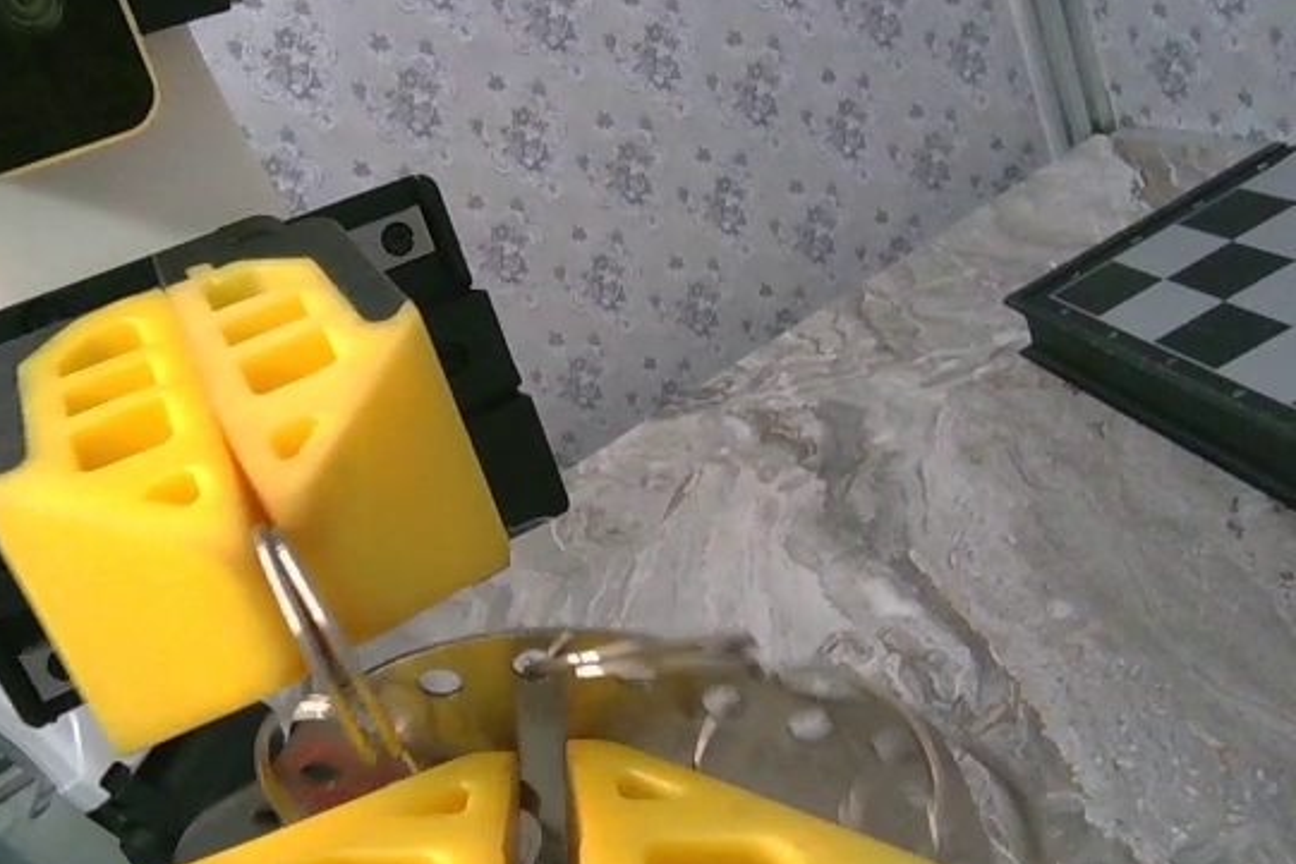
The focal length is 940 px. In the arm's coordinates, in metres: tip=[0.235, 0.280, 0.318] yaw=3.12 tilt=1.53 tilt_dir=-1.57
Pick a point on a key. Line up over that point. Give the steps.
Key: pixel (540, 704)
Spot straight below the gripper: (543, 790)
Error right in the image ≈ 0.002 m
Error up in the image ≈ 0.007 m
Image right, in the arm's axes = (cos(yaw), sin(yaw)) = (cos(3.12), sin(3.12)) = (-1.000, 0.022)
Image up, in the arm's axes = (-sin(yaw), cos(yaw)) = (-0.022, -1.000)
Move = error right * image right + error up * image up = 0.002 * (-1.000, 0.022) + 0.007 * (-0.022, -1.000) = (-0.002, -0.007) m
Target = tip + move = (0.235, 0.280) + (-0.002, -0.007) = (0.233, 0.273) m
Distance to move = sqrt((-0.002)^2 + (-0.007)^2) = 0.007 m
Lined up to begin with (within 0.02 m)? 0.007 < 0.02, so yes
